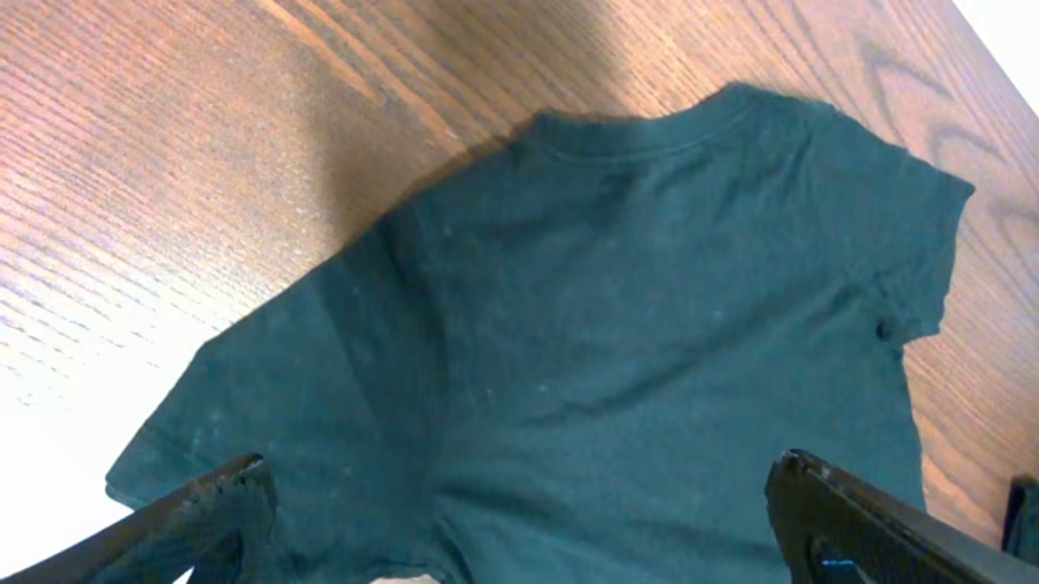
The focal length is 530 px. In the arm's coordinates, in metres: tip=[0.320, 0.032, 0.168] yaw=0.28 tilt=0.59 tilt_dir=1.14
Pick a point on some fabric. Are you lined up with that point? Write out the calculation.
Fabric: at (525, 388)
Spot straight below the gripper: (375, 351)
Gap right in the picture ≈ 0.080 m
Gap up in the picture ≈ -0.023 m
Picture right, in the arm's axes = (cos(yaw), sin(yaw)) = (cos(0.28), sin(0.28)) = (0.961, 0.276)
Picture up, in the arm's axes = (-sin(yaw), cos(yaw)) = (-0.276, 0.961)
Move = gap right * picture right + gap up * picture up = 0.080 * (0.961, 0.276) + (-0.023) * (-0.276, 0.961) = (0.083, 0.000) m
Goal = tip + move = (0.320, 0.032) + (0.083, 0.000) = (0.403, 0.032) m
Distance to move = sqrt(0.083^2 + 0.000^2) = 0.083 m
Lined up (within 0.02 m)? 0.083 >= 0.02, so no
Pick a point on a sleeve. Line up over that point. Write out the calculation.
Sleeve: at (888, 201)
Spot straight below the gripper: (375, 351)
Gap right in the picture ≈ 0.384 m
Gap up in the picture ≈ 0.100 m
Picture right, in the arm's axes = (cos(yaw), sin(yaw)) = (cos(0.28), sin(0.28)) = (0.961, 0.276)
Picture up, in the arm's axes = (-sin(yaw), cos(yaw)) = (-0.276, 0.961)
Move = gap right * picture right + gap up * picture up = 0.384 * (0.961, 0.276) + 0.100 * (-0.276, 0.961) = (0.341, 0.202) m
Goal = tip + move = (0.320, 0.032) + (0.341, 0.202) = (0.661, 0.234) m
Distance to move = sqrt(0.341^2 + 0.202^2) = 0.396 m
Already lined up (within 0.02 m)? 0.396 >= 0.02, so no
